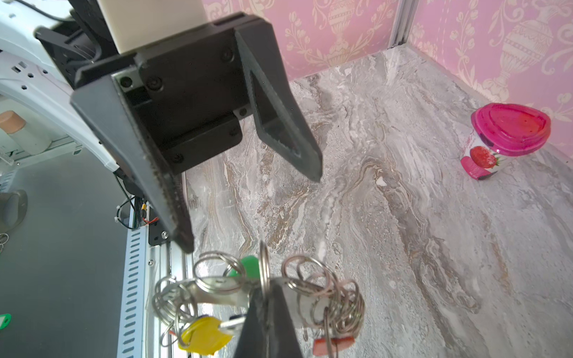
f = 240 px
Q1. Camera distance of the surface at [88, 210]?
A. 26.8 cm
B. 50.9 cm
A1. B

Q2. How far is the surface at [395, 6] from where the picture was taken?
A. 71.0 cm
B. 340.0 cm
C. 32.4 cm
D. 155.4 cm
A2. A

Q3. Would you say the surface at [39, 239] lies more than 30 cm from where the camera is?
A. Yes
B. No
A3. A

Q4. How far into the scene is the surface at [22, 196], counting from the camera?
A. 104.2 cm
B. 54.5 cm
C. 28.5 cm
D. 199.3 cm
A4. B

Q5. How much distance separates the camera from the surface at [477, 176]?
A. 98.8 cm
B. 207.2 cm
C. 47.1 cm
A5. C

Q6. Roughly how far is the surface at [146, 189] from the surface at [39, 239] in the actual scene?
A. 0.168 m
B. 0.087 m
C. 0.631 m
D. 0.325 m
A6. C

